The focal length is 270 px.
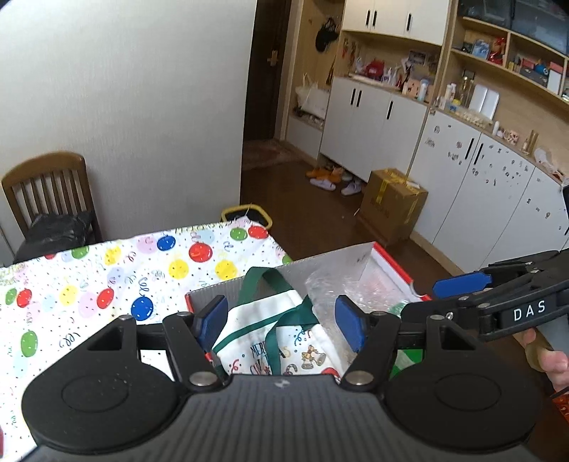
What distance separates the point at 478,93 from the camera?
1258mm

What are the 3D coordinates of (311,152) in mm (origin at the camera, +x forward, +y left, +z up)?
(2630, -299, 864)

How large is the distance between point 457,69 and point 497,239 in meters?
1.18

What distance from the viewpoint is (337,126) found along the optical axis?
86.44 inches

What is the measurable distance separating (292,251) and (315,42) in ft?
7.58

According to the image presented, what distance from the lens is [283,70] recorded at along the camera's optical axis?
2497mm

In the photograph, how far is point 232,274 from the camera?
43.2cm

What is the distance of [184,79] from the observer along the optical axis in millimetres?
868

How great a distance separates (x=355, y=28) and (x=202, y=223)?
1947 mm

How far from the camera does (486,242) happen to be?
4.271 feet

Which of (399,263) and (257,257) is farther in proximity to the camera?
(399,263)

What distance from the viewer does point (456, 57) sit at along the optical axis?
119.1cm

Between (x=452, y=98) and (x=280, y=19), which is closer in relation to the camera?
(x=452, y=98)

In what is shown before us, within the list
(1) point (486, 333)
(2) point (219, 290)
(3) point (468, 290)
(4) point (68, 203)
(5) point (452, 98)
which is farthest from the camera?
(5) point (452, 98)

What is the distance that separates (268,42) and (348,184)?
5.689 feet

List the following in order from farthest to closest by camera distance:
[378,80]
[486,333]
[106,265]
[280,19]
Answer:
[280,19] > [378,80] > [106,265] > [486,333]

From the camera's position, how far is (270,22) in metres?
2.10

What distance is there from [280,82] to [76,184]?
2478 millimetres

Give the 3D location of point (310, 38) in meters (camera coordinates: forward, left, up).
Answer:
(2.243, -0.302, 2.113)

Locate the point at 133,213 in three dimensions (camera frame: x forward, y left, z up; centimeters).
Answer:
(109.1, 68.6, 11.2)

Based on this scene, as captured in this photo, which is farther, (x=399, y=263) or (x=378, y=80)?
(x=378, y=80)

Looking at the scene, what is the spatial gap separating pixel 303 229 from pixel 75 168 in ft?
4.58

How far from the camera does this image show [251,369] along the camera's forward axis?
0.21m
